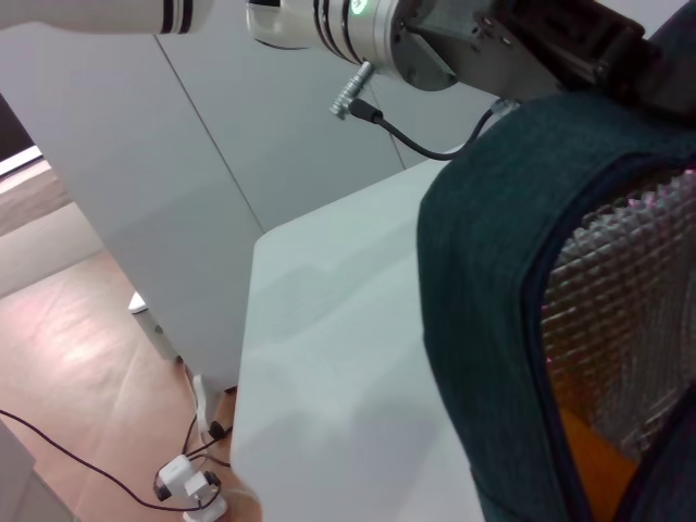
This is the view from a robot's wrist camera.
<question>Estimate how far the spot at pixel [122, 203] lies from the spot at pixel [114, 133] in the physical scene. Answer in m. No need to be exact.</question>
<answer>roughly 0.17 m</answer>
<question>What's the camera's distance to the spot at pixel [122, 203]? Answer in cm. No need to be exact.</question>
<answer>That's 153 cm.</answer>
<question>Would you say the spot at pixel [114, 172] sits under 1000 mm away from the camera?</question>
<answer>no</answer>
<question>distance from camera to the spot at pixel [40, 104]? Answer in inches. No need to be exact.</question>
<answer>It's about 56 in away.</answer>
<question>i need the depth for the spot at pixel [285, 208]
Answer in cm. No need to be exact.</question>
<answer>About 153 cm from the camera.</answer>
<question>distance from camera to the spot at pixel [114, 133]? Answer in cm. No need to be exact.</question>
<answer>Close to 145 cm.</answer>
